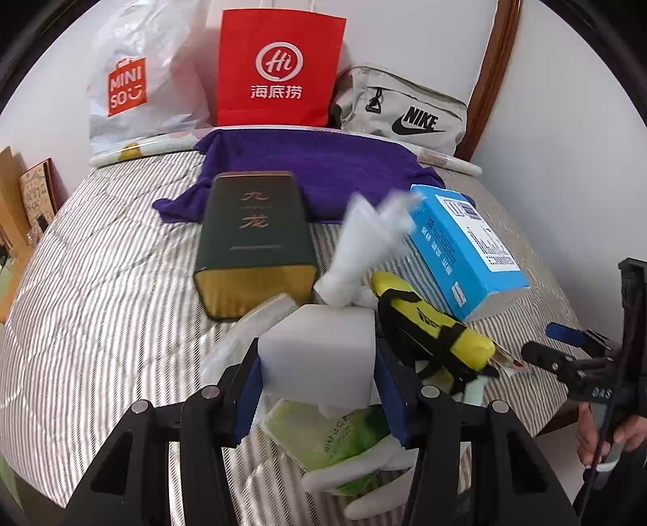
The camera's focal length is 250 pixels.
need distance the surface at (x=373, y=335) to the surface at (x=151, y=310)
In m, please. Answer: ~0.179 m
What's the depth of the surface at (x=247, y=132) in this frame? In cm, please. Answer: ~34.2 cm
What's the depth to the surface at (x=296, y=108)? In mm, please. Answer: ~403 mm
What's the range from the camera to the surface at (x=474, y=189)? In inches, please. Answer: ~18.8 in
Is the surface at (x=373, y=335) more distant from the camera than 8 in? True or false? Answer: false
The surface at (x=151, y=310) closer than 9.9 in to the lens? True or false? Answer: true
